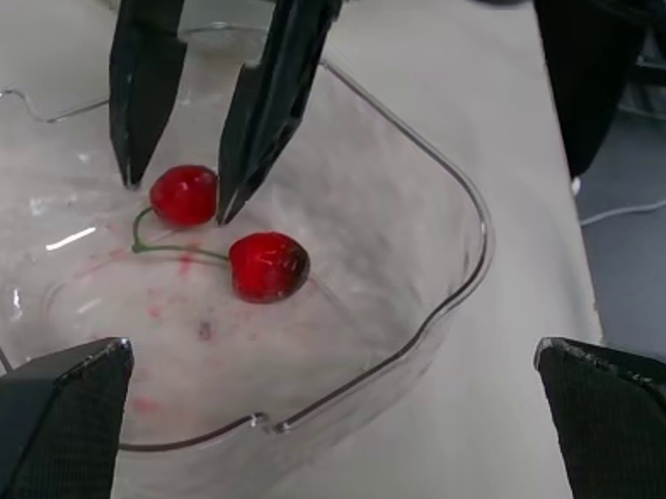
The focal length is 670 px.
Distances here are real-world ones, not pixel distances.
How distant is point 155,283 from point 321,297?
0.223ft

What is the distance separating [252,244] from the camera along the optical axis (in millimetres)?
264

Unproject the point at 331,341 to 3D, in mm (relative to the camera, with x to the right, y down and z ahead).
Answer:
(0, 36, 267)

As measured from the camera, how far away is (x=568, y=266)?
315mm

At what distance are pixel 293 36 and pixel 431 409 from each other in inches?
5.47

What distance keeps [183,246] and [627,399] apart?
231mm

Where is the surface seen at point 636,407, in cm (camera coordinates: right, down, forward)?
(3.4, 1.8, 7.7)

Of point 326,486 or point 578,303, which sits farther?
point 578,303

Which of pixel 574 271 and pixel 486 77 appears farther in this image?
pixel 486 77

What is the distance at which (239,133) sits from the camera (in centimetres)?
21.2

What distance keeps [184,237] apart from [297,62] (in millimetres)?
113

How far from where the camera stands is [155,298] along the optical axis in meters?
0.270

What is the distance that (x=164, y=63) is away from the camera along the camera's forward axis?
9.20 inches

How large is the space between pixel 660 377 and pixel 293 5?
154mm

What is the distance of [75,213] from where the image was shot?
287 mm

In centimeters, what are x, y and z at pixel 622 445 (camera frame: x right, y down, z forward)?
(3.3, 2.3, 7.9)

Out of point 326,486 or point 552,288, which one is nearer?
point 326,486

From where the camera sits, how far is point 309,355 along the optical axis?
0.262 metres

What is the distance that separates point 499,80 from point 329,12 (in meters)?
0.224

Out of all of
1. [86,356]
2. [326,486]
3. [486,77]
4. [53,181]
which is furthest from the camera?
[486,77]

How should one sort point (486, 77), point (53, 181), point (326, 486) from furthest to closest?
point (486, 77), point (53, 181), point (326, 486)

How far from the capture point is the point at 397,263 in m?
0.298

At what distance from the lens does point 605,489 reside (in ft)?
0.272
